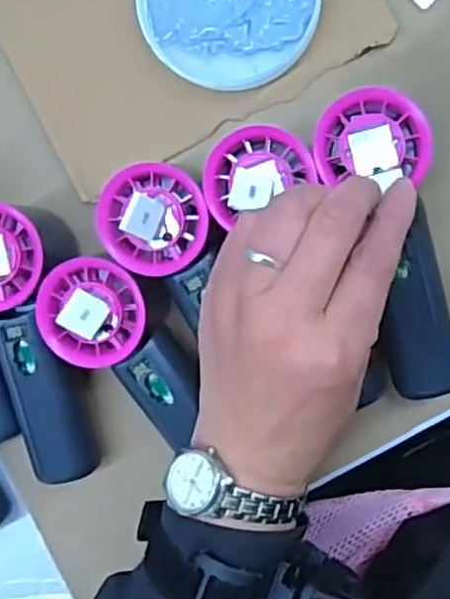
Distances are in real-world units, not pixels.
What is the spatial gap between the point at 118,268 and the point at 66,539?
189mm

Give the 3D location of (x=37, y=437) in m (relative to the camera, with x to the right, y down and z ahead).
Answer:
(-0.102, 0.075, 0.397)

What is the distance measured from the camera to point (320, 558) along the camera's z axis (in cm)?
34.4

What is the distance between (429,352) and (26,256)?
217 millimetres

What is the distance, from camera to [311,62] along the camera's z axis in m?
0.371

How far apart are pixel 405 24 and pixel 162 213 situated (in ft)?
0.558

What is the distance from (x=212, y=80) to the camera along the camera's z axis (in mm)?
382

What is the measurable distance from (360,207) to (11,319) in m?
0.207

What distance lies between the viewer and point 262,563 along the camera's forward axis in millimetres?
308

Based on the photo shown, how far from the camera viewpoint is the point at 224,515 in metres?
0.306

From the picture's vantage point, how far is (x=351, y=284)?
0.276 meters

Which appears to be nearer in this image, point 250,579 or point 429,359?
point 250,579

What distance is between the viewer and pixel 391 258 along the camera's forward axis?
0.285m

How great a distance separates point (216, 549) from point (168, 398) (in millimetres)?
92

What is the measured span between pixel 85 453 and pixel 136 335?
8.8 centimetres

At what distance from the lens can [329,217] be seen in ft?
0.884

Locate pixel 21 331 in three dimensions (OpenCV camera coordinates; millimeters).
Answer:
(-109, 16, 384)

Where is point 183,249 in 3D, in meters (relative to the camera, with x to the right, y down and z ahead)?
(-0.020, -0.026, 0.354)

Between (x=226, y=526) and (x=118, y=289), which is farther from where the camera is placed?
(x=118, y=289)

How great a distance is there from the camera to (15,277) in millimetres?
374
